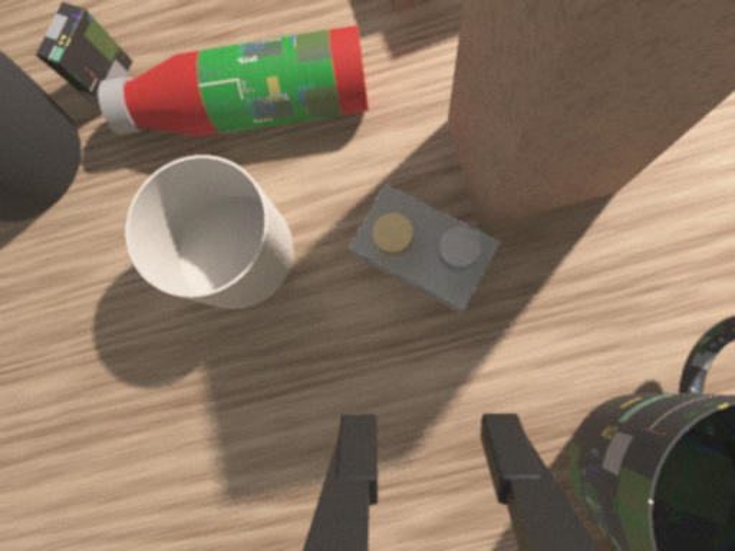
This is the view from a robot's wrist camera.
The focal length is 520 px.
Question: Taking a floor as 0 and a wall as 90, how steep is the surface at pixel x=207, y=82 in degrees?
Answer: approximately 19 degrees

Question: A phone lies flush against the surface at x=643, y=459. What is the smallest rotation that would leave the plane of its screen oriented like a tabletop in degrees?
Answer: approximately 90 degrees

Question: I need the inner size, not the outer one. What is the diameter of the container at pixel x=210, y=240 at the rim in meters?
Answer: approximately 0.07 m

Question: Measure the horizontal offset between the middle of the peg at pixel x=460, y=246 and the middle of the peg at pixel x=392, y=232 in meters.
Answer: approximately 0.03 m

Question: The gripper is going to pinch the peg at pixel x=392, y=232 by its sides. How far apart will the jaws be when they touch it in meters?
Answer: approximately 0.02 m

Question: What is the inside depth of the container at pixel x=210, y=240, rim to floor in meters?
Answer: approximately 0.05 m

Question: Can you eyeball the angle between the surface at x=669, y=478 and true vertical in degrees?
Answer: approximately 90 degrees

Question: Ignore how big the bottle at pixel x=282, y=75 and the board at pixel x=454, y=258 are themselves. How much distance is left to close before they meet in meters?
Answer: approximately 0.04 m

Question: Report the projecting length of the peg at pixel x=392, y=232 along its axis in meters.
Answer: approximately 0.01 m

